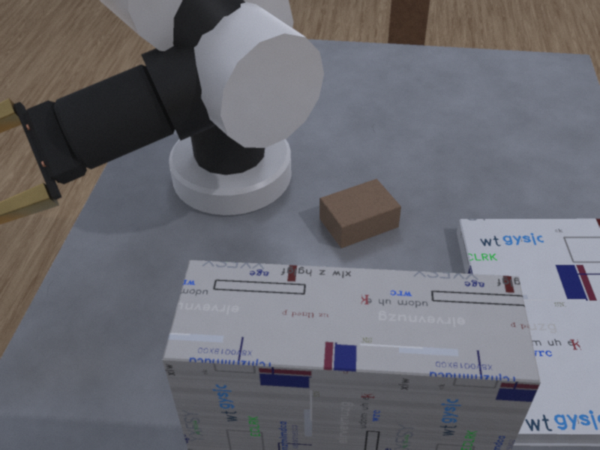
point column 541, row 432 farther than point column 418, row 382 by (cm): 19.6
the box near column 359, row 213 farther than point column 289, row 274 by (cm): 31.3
point column 311, row 230 farther than point column 247, row 448 by (cm): 32.0
point column 60, row 289 farther than point column 376, row 279 by (cm): 29.3
